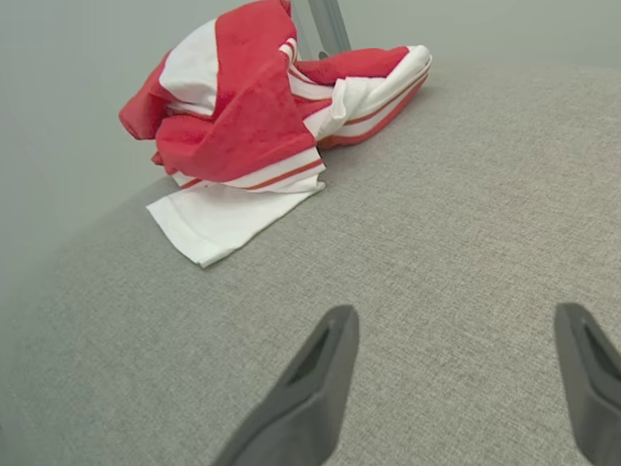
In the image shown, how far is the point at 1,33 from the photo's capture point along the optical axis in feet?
2.30

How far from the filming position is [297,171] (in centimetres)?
34.4

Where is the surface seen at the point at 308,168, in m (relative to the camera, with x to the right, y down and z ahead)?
(0.000, -0.042, 0.341)

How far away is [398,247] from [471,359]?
3.51 inches

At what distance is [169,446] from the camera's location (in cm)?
24.4

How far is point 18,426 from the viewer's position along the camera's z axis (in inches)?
12.92

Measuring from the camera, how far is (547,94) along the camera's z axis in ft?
1.19

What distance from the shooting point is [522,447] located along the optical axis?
159 mm

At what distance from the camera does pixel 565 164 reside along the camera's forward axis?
274mm

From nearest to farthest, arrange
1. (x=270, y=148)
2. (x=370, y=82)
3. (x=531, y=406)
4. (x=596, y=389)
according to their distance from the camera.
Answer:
1. (x=596, y=389)
2. (x=531, y=406)
3. (x=270, y=148)
4. (x=370, y=82)

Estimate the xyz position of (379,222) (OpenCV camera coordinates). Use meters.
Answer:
(0.041, -0.007, 0.296)

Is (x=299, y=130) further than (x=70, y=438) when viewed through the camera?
Yes

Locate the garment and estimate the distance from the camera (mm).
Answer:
[249, 110], 335 mm

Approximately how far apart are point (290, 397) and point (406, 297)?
164 millimetres

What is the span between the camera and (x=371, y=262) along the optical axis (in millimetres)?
271

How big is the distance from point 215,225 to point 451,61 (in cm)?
30.1

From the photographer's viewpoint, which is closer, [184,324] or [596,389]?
[596,389]

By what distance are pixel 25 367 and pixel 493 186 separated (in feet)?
1.03
